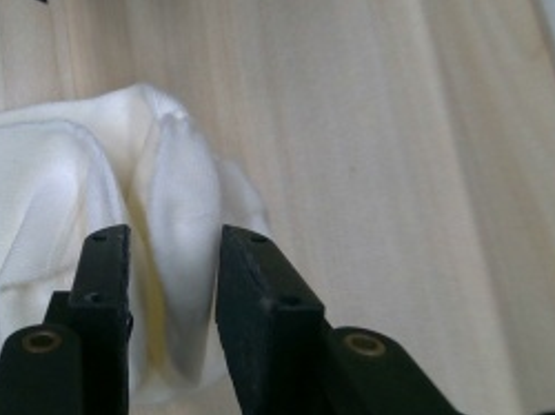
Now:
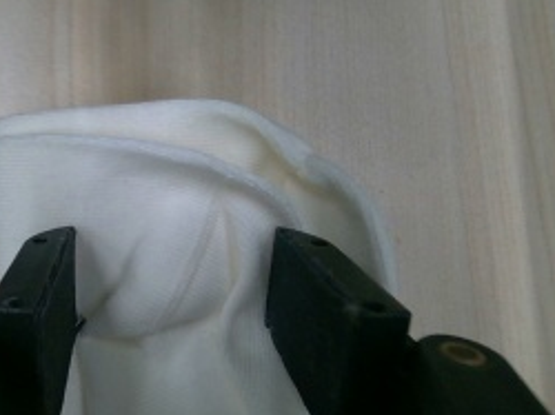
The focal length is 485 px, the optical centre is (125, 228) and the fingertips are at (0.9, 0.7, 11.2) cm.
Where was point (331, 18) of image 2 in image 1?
[276, 5]
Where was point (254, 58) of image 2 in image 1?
[216, 43]
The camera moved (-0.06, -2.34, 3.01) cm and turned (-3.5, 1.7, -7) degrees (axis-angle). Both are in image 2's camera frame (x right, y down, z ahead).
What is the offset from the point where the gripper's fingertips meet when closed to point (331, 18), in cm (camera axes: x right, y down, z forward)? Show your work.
Same point in image 1: (276, 5)
Lens distortion: small
Corrected for the turn = (276, 5) rotated by (3.5, -1.7, 7) degrees = (293, -10)
Parallax in x = 293 - 331 = -38 px
Pixels from centre = 293 - 125 = 168 px
Depth = (focal length * move right - pixels from centre * move ahead) / parallax = (485 * (-0.06) - 168 * 3.01) / (-38) = (-29.1 - 505.68) / (-38) = -534.78 / (-38) = 14.1 cm
Right of the camera = (x - centre x) * depth / focal length = (331 - 125) * 14.1 / 485 = 6.0 cm
Down from the camera = (y - centre y) * depth / focal length = (18 - 228) * 14.1 / 485 = -6.1 cm
Offset = (right, down, depth) - fingertips = (6.0, -6.1, 14.1) - (0.9, 0.7, 11.2) = (5.1, -6.8, 2.9) cm
Is that point where the fingertips would close? no
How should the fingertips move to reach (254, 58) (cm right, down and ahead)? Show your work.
Same point in image 1: (216, 43)
Lens distortion: small
Corrected for the turn = (216, 43) rotated by (3.5, -1.7, 7) degrees = (227, 21)
Parallax in y = 21 - 58 = -37 px
Pixels from centre = 21 - 228 = -207 px
Depth = (focal length * move down - pixels from centre * move ahead) / parallax = (485 * (-2.34) - (-207) * 3.01) / (-37) = (-1134.9 - (-623.07)) / (-37) = -511.83 / (-37) = 13.8 cm
Right of the camera = (x - centre x) * depth / focal length = (254 - 125) * 13.8 / 485 = 3.7 cm
Down from the camera = (y - centre y) * depth / focal length = (58 - 228) * 13.8 / 485 = -4.8 cm
Offset = (right, down, depth) - fingertips = (3.7, -4.8, 13.8) - (0.9, 0.7, 11.2) = (2.8, -5.5, 2.6) cm
Is that point where the fingertips would close? no
